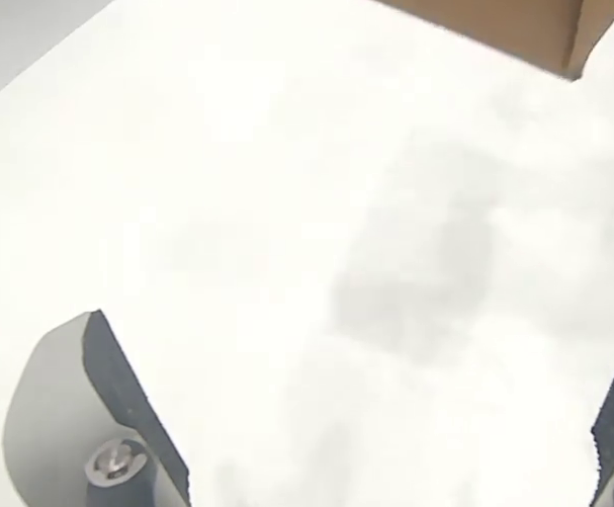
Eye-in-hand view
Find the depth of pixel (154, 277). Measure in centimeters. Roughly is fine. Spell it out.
thirty centimetres

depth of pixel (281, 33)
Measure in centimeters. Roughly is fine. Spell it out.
forty-six centimetres

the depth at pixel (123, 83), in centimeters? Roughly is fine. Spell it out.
forty centimetres

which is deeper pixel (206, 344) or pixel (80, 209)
pixel (80, 209)

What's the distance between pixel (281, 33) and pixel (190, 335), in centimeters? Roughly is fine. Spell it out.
thirty centimetres

